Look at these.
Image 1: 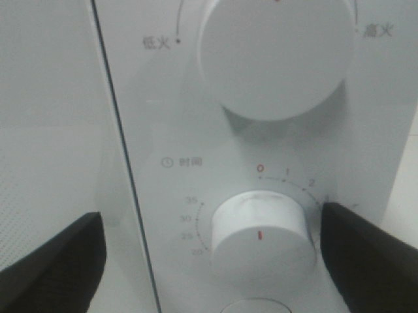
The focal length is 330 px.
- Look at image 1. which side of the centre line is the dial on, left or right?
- Right.
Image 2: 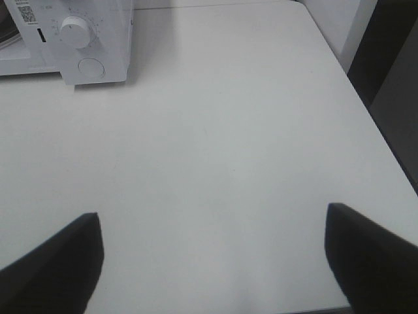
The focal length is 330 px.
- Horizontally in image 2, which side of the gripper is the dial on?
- Left.
